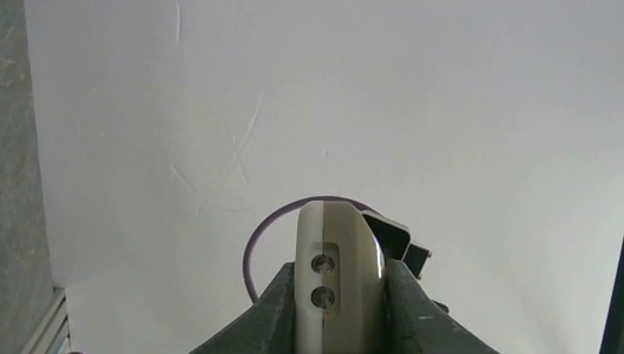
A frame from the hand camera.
- closest to lens, the spot at [25, 277] or the spot at [588, 225]: The spot at [25, 277].
- the spot at [525, 289] camera depth: 85.8 centimetres.
- the spot at [407, 40] distance from lens: 73.2 centimetres.
